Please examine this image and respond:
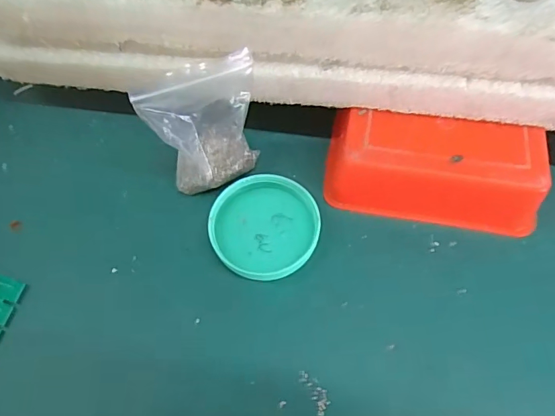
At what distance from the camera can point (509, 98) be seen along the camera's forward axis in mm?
241

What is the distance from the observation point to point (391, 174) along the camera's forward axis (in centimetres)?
25.7

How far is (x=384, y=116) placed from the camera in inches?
10.54

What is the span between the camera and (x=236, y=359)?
9.57 inches

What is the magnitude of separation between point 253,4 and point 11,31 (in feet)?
0.523

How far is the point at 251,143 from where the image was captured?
307 millimetres

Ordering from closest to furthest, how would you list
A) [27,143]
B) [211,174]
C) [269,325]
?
[269,325] < [211,174] < [27,143]

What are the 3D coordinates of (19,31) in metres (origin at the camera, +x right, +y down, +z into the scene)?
(-0.159, -0.108, 0.267)

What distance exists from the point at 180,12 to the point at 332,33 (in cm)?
8.2

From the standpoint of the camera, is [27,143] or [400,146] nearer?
[400,146]

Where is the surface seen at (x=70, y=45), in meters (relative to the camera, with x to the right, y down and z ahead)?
(-0.128, -0.100, 0.270)

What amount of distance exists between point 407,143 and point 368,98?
3.5 cm

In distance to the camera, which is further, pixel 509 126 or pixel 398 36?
pixel 509 126

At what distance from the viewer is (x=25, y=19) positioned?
0.846ft

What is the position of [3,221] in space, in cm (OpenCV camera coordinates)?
(-18.0, 0.9, 28.6)

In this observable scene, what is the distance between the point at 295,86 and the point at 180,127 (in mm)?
73

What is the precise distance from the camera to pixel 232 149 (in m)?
0.282

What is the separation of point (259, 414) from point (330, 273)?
87 millimetres

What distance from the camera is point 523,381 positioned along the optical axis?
9.19 inches

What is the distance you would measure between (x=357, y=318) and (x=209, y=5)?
0.615ft

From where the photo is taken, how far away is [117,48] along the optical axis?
0.268m

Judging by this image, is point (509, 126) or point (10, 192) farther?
point (10, 192)

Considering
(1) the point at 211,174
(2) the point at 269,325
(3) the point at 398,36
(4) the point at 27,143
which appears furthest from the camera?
(4) the point at 27,143
